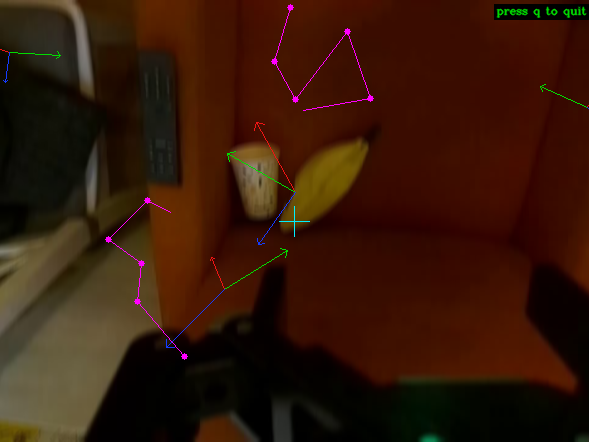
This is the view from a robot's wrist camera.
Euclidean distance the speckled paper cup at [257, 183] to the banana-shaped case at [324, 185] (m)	0.115
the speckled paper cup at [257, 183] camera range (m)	0.777
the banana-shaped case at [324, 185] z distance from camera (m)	0.770
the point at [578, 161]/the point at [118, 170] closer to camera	point at [578, 161]
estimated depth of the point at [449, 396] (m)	0.089
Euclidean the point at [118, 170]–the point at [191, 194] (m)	0.534
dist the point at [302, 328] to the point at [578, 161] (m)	0.494
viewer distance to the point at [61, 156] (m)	0.803
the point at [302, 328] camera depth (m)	0.628
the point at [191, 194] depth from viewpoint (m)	0.660
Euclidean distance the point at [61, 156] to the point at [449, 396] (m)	0.845
